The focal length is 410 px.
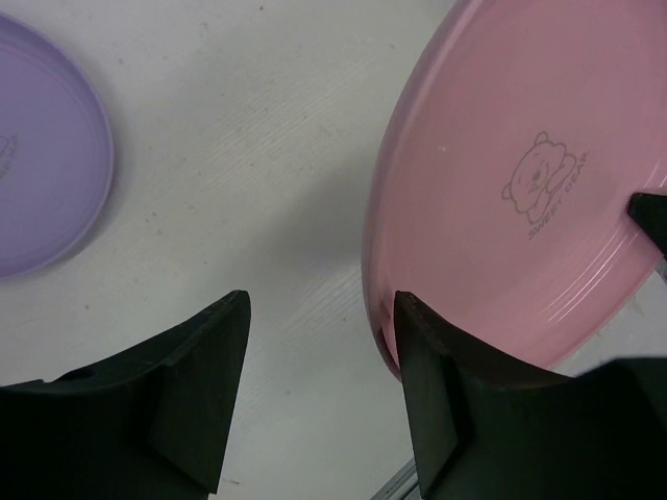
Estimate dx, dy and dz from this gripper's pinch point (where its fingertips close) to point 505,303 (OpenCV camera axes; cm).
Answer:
(9.2, 0.8, 5.8)

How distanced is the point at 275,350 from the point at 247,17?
0.297 metres

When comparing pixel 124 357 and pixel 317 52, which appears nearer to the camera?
pixel 124 357

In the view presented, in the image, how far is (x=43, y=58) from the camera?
30.3cm

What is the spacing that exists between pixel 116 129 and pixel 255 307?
0.622ft

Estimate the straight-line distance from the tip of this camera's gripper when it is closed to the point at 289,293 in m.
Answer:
0.232

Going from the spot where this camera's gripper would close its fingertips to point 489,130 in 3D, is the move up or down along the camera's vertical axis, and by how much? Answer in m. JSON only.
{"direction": "up", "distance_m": 0.064}

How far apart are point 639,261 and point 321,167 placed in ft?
0.826

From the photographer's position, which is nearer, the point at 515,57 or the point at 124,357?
the point at 124,357

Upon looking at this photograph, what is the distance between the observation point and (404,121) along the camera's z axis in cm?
12.2

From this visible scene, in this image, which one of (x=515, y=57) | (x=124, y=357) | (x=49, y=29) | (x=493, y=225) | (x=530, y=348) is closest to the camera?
(x=124, y=357)

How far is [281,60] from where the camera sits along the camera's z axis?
0.359 meters

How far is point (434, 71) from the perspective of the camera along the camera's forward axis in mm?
118

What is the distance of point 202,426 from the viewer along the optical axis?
0.098 m

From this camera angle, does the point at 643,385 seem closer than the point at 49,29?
Yes

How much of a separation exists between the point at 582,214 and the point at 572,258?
25mm

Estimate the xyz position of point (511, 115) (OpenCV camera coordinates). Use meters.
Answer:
(0.068, -0.055, 0.157)

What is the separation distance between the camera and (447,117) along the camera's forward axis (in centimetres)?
13.9

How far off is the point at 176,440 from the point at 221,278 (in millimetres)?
289

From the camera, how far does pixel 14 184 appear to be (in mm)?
309

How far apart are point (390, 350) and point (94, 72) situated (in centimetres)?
33.2

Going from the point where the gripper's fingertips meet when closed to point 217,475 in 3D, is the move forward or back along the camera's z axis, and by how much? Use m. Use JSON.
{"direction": "back", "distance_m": 0.038}

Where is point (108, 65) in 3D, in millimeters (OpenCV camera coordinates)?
(-185, -155, 327)

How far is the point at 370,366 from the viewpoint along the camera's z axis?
1.323ft

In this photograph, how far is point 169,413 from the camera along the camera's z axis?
0.257ft

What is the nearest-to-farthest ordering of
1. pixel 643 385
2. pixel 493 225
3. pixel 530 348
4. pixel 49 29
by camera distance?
pixel 643 385
pixel 493 225
pixel 530 348
pixel 49 29

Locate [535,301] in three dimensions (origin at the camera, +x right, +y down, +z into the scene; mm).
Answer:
(106, 24, 215)
